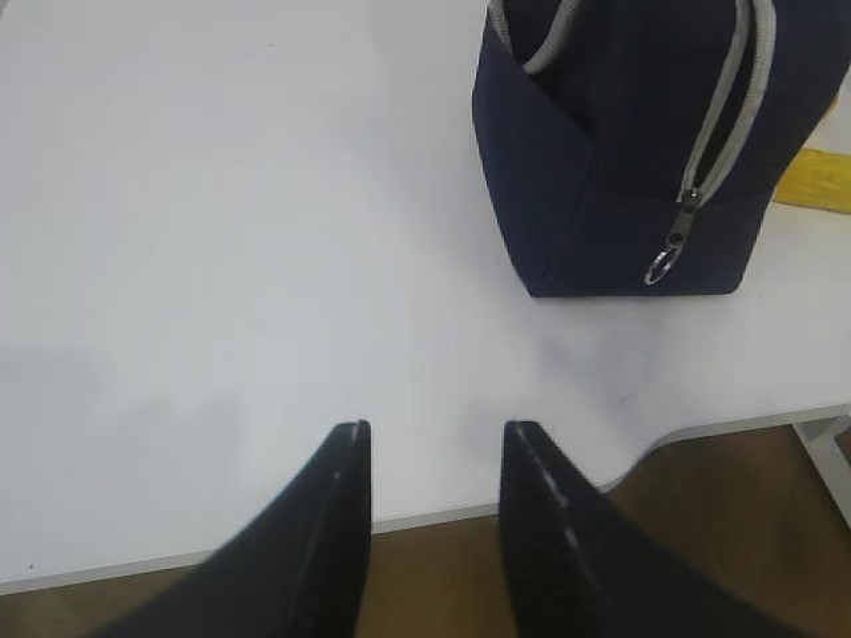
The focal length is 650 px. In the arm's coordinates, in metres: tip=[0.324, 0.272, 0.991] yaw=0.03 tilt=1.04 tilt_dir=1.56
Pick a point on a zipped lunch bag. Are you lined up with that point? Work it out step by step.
Zipped lunch bag: at (625, 146)
Going straight down, the gripper lands: below the picture
Offset right in the picture ≈ 0.097 m
Offset up in the picture ≈ 0.205 m
Picture right, in the arm's axes = (cos(yaw), sin(yaw)) = (cos(0.03), sin(0.03)) = (1.000, 0.030)
Picture up, in the arm's axes = (-sin(yaw), cos(yaw)) = (-0.030, 1.000)
Move = offset right × picture right + offset up × picture up = 0.097 × (1.000, 0.030) + 0.205 × (-0.030, 1.000) = (0.091, 0.208) m
Goal = tip + move = (0.324, 0.272) + (0.091, 0.208) = (0.415, 0.480) m
Distance to move = √(0.091² + 0.208²) = 0.227 m
Lined up (within 0.02 m)? 0.227 ≥ 0.02, so no
